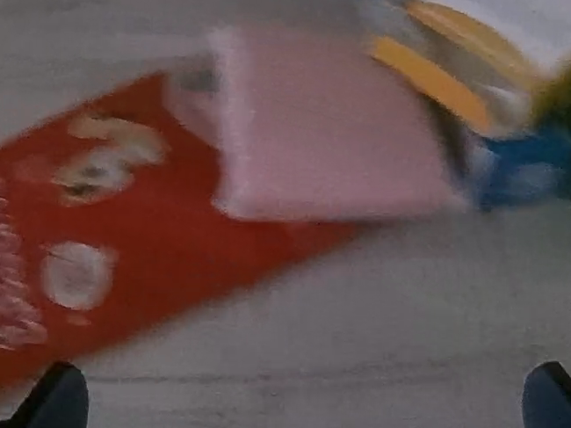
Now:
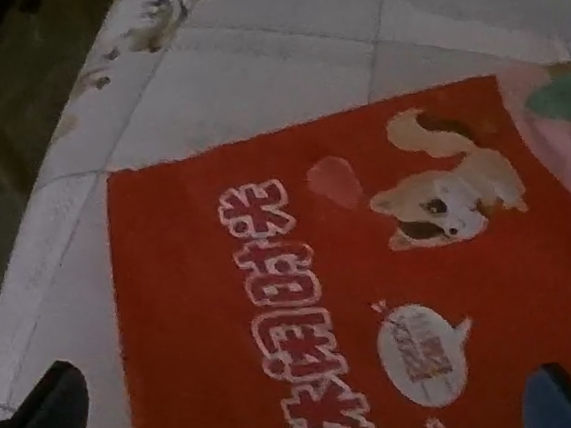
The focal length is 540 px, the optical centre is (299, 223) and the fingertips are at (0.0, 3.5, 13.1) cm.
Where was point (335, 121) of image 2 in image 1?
[40, 128]
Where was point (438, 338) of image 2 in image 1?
[86, 262]
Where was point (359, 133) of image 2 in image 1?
[54, 132]
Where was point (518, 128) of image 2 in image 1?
[172, 106]
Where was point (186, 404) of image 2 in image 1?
out of view
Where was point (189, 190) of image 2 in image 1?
out of view
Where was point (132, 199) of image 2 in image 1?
out of view
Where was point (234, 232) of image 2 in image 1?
out of view
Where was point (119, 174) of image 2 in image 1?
out of view
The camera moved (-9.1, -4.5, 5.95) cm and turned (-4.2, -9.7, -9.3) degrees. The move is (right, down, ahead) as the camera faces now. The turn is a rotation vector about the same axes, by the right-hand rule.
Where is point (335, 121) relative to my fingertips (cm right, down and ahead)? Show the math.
Match in image 1: (40, 128)
Lens distortion: too large to triangulate
Depth: about 20.1 cm
Right of the camera = (x - centre x) * depth / focal length = (335 - 299) * 20.1 / 540 = 1.3 cm
Down from the camera = (y - centre y) * depth / focal length = (121 - 223) * 20.1 / 540 = -3.8 cm
From the fingertips = (right, down, depth) - fingertips = (1.3, -3.8, 20.1) - (0.0, 3.5, 13.1) = (1.3, -7.3, 7.0) cm
Between the fingers? no
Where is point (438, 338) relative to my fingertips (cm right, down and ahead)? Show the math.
Match in image 1: (86, 262)
Lens distortion: too large to triangulate
Depth: about 15.3 cm
Right of the camera: about 4.1 cm
Down from the camera: about 3.4 cm
From the fingertips = (right, down, depth) - fingertips = (4.1, 3.4, 15.3) - (0.0, 3.5, 13.1) = (4.1, -0.1, 2.2) cm
Between the fingers? no
